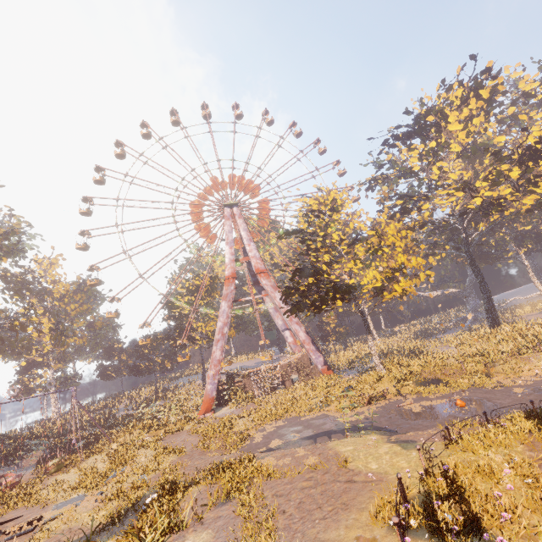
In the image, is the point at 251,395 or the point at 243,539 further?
the point at 251,395

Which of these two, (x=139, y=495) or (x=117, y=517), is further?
(x=139, y=495)

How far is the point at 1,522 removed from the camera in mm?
14367

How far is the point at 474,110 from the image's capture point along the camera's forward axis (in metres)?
32.3

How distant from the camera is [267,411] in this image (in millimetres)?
25328

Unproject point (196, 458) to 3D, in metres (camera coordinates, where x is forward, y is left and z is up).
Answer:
(16.48, 4.51, -11.41)

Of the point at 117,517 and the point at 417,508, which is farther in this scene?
the point at 117,517

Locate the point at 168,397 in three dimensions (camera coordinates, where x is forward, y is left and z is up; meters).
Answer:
(48.50, 18.26, -22.66)

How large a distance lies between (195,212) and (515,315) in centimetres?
6037

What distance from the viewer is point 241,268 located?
42.6 metres

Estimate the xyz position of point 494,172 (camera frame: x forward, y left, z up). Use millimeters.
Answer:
(28141, -23172, 10245)

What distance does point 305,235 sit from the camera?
2917 centimetres

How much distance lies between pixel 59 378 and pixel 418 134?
237 feet

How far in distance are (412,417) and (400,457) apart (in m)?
6.69

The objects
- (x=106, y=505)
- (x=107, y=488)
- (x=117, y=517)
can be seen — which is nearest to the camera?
(x=117, y=517)

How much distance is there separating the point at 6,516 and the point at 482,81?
5352 cm

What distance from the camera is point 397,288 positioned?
23.9 m

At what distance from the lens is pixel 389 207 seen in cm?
3719

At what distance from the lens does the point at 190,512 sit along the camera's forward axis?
10.4 metres

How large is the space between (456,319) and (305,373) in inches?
1974

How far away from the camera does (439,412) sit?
53.2ft

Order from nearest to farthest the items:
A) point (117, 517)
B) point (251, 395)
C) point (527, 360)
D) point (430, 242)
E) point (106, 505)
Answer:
point (117, 517), point (106, 505), point (527, 360), point (251, 395), point (430, 242)

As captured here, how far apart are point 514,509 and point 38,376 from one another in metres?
68.2
